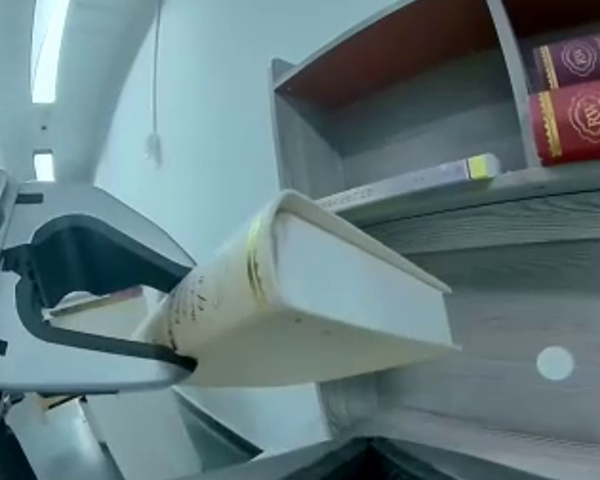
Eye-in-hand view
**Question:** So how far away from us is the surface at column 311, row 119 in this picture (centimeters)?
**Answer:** 45.8

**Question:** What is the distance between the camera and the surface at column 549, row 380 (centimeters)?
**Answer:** 25.2

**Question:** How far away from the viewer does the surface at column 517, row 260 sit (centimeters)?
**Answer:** 28.6

